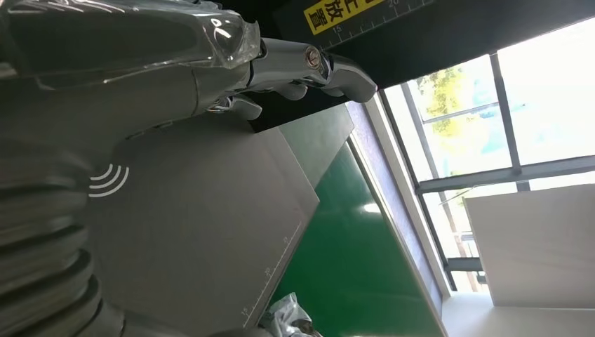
what depth is point (523, 15) at
Write numbers in words.
fifteen centimetres
camera to point (475, 24) distance pls
Write numbers in words.
sixteen centimetres
How far from point (523, 15) is point (475, 24)? Write numbers in words.
two centimetres
